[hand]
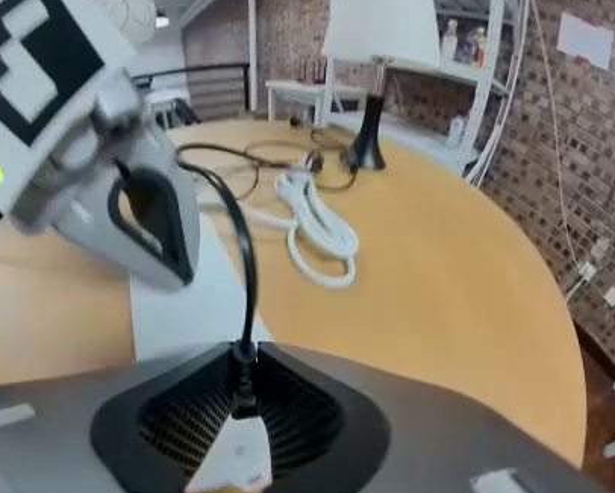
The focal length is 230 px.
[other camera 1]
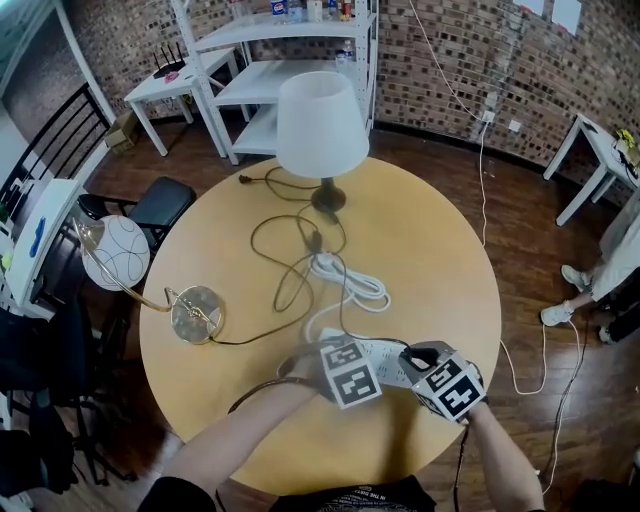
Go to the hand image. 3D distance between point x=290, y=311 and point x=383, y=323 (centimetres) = 8.4
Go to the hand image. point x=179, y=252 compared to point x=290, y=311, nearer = point x=179, y=252
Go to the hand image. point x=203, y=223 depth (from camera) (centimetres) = 22.9
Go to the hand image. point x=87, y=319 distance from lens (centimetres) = 15.1
